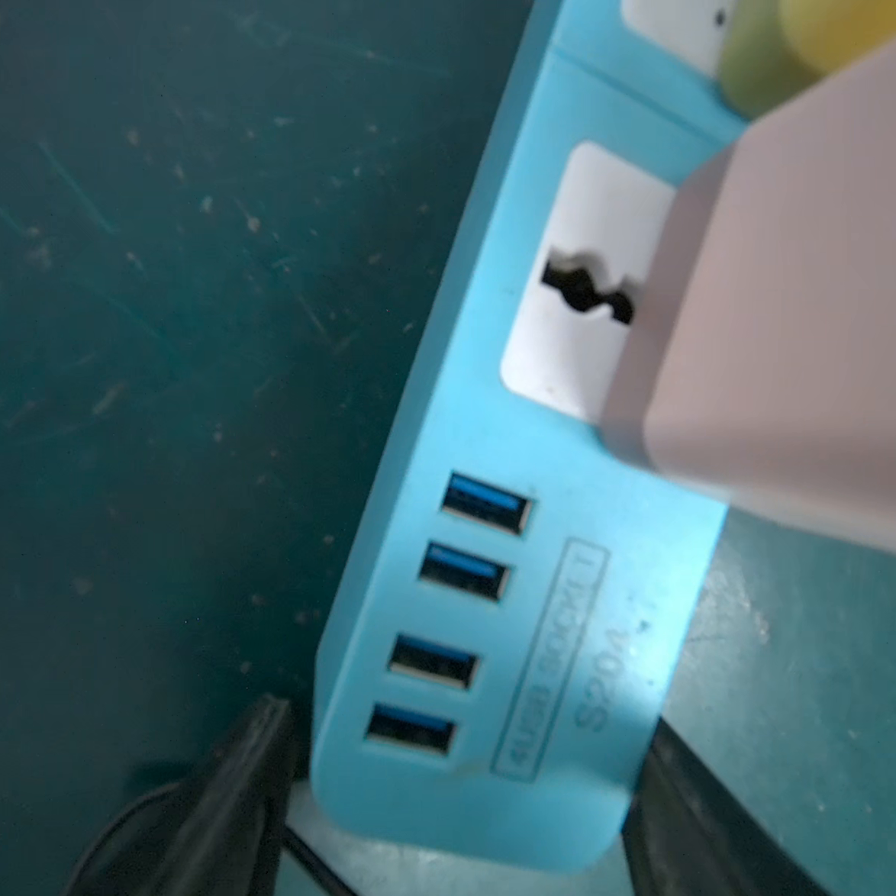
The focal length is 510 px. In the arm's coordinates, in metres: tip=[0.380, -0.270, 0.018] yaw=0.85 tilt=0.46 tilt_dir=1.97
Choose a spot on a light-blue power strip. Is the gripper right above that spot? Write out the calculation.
Light-blue power strip: at (529, 560)
Going straight down, the gripper lands at: (454, 734)
Gap right in the image ≈ 0.008 m
Gap up in the image ≈ 0.035 m
Image right, in the arm's axes = (cos(yaw), sin(yaw)) = (cos(0.85), sin(0.85)) = (0.660, 0.751)
Image up, in the arm's axes = (-sin(yaw), cos(yaw)) = (-0.751, 0.660)
Move = gap right · image right + gap up · image up = 0.008 · (0.660, 0.751) + 0.035 · (-0.751, 0.660) = (-0.021, 0.029) m
Goal = tip + move = (0.380, -0.270) + (-0.021, 0.029) = (0.359, -0.241) m
Distance to move = √((-0.021)² + 0.029²) = 0.036 m
Lined up (within 0.02 m)? 0.036 ≥ 0.02, so no
